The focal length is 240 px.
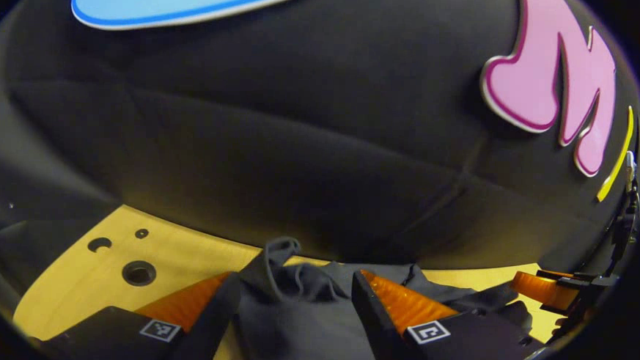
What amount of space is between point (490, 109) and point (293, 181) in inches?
8.06

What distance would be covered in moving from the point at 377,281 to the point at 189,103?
0.708 ft

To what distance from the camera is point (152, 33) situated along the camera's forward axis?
0.12 metres

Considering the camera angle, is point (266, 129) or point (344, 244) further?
point (344, 244)

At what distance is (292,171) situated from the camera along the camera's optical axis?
22.0cm

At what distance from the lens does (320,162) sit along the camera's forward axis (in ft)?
0.69

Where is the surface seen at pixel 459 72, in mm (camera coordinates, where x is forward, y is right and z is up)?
(146, 115, 95)

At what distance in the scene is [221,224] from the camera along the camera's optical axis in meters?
0.30

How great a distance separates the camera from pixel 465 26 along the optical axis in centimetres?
11.8

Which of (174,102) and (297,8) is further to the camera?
(174,102)

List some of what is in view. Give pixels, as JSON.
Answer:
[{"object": "wooden table", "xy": [64, 281]}, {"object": "dark grey garment", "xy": [298, 350]}]

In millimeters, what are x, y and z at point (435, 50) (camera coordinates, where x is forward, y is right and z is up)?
(138, 91, 109)

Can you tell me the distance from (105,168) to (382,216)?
389 millimetres

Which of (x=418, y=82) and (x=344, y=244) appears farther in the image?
(x=344, y=244)

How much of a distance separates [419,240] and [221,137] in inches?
11.42

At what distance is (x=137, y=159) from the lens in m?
0.22

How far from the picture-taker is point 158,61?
141 millimetres

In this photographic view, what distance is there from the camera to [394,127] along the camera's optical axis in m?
0.18
